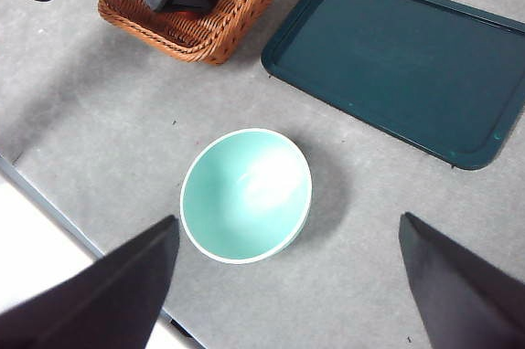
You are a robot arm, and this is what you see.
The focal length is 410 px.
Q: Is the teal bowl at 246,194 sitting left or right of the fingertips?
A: left
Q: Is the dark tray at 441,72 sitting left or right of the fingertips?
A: right
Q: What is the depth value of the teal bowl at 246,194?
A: around 41.3cm
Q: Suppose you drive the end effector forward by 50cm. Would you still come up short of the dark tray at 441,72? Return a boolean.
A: false
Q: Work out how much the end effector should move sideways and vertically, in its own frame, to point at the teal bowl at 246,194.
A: left: 4.3cm, down: 13.9cm
